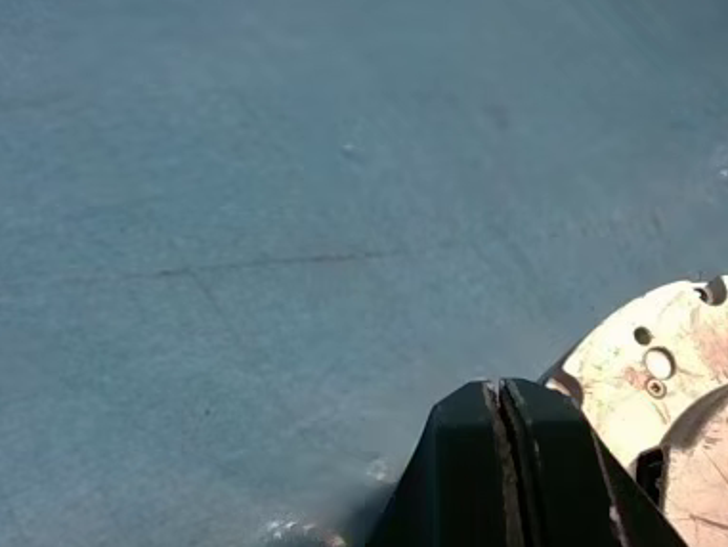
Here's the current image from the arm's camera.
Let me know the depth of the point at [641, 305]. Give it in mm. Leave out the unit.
111
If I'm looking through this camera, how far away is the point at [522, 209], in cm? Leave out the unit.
19.7
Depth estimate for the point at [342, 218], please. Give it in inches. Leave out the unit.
6.5
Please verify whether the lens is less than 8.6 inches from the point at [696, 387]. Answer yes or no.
yes
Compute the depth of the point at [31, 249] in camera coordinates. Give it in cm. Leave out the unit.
12.8
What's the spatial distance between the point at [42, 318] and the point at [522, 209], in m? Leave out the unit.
0.121
